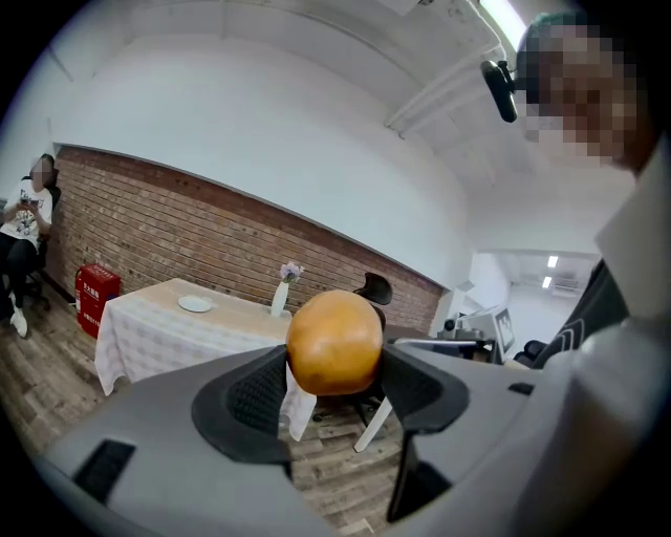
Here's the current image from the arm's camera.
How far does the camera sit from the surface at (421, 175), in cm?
About 160.2 cm from the camera.

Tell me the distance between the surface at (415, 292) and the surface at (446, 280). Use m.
Around 0.535 m.

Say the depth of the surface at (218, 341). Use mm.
Maybe 452 mm.

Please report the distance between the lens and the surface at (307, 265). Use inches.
Close to 50.4 in.

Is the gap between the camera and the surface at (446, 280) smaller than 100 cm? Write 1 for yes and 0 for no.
0

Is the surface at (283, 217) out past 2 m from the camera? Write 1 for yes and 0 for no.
0

